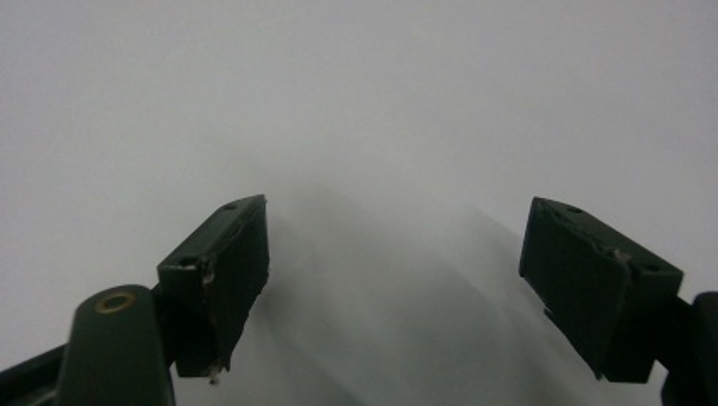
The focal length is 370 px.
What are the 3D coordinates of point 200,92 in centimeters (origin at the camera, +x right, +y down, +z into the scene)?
(-6.9, -4.8, 16.0)

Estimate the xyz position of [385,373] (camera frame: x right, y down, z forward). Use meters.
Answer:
(0.009, 0.055, 0.119)

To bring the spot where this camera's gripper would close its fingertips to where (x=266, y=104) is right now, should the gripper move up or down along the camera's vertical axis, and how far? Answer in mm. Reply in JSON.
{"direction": "up", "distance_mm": 50}

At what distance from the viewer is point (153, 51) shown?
0.543ft

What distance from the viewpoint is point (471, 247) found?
0.459 ft

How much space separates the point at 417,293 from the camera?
131 mm

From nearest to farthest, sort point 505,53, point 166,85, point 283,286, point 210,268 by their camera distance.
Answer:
point 210,268 < point 283,286 < point 166,85 < point 505,53

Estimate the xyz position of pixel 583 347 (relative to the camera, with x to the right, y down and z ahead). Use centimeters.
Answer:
(4.8, 3.1, 7.9)

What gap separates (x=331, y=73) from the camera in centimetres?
17.2

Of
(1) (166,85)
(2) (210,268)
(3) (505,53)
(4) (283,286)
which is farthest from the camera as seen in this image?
(3) (505,53)

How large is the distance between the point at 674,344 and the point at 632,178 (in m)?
0.121

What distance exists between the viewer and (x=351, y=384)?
0.116 metres

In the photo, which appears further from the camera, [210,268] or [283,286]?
[283,286]

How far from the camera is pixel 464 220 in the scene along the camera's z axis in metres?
0.145

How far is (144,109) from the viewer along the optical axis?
0.503 ft

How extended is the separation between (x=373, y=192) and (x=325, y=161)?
23mm

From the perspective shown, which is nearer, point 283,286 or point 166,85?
point 283,286

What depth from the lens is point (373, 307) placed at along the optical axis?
127 mm

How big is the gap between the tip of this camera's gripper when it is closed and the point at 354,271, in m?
0.029

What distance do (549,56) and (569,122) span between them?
47 mm

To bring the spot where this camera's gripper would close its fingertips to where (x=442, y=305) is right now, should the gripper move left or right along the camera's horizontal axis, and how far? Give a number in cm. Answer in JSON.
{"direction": "right", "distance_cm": 2.1}

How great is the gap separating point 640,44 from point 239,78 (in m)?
0.225

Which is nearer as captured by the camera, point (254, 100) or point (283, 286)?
point (283, 286)

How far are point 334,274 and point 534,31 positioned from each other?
0.592ft

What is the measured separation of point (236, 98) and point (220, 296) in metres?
0.113

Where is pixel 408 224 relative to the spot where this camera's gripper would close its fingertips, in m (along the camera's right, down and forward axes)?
(0.011, 0.002, 0.030)

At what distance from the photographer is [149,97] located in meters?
0.156
